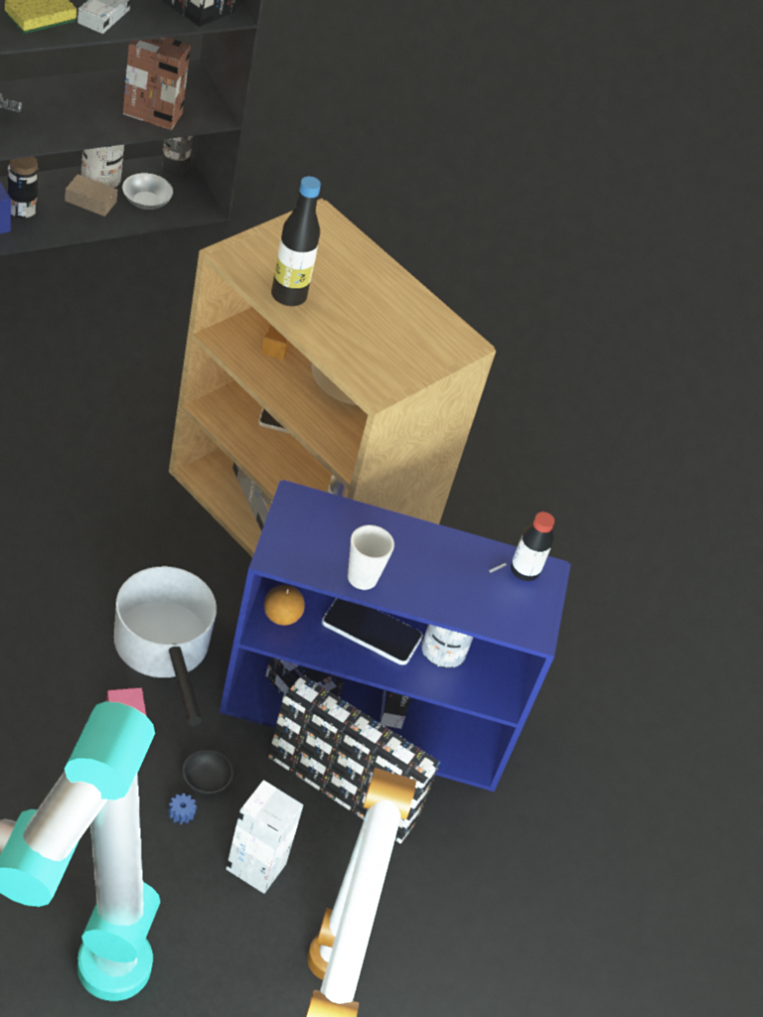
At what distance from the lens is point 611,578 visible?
3.258 meters

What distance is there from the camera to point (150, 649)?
2.856m

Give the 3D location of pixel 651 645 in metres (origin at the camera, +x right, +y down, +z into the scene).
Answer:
(0.502, 0.254, 3.168)

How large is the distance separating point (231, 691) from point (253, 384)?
20.72 inches

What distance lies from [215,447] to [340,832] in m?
0.841

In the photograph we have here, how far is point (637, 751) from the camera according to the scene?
3.003m

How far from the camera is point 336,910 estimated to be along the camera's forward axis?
249.2 cm

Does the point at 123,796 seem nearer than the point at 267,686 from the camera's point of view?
Yes

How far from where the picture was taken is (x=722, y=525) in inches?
134.09

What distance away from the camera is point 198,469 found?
10.583 feet

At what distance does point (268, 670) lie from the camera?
115.34 inches

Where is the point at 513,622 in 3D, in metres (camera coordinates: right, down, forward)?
(0.203, 0.176, 2.629)

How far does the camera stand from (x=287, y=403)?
2.877 m

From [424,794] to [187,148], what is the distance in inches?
66.53

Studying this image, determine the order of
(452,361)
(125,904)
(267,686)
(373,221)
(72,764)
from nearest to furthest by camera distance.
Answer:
(72,764)
(125,904)
(452,361)
(267,686)
(373,221)

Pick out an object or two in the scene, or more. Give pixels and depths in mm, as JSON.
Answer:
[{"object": "phone", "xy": [373, 630], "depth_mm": 2802}]

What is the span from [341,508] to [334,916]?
2.085ft

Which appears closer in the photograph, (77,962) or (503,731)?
(77,962)
